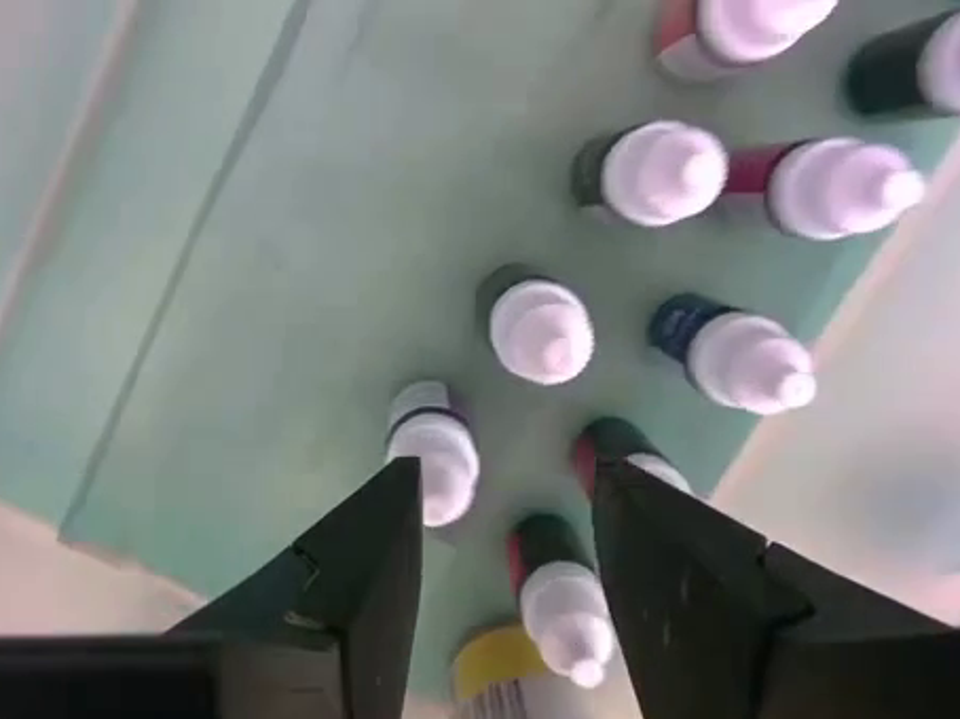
Query: In the picture, is moving to the tiny bottle located at (650, 170) from the centre a move towards or away from the left edge?
(A) away from
(B) towards
Result: A
Query: If the hand sits mid-frame, which side of it, right or left, has less room to spare because of the tiny bottle located at (650, 170)?
(A) left
(B) right
Result: B
